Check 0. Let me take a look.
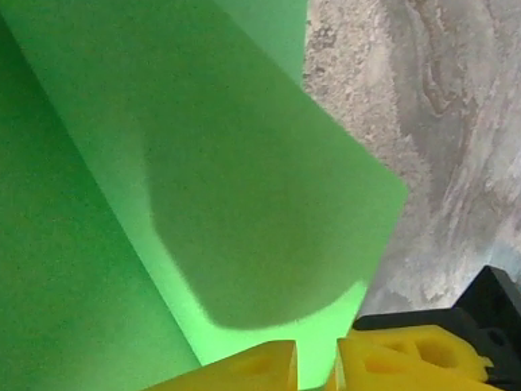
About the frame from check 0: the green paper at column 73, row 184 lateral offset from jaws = 1.4 in left.
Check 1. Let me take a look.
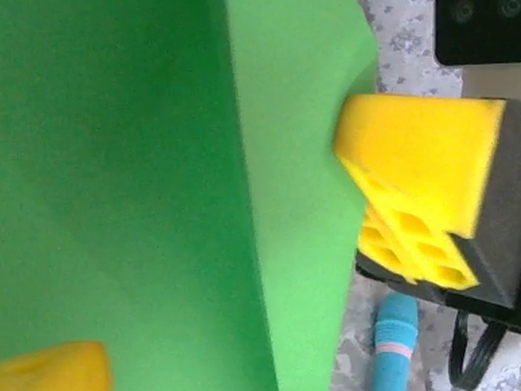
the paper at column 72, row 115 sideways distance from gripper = 1.9 in left.
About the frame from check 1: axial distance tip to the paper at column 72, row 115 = 1.2 in.
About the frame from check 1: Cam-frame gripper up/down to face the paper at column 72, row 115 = Up.
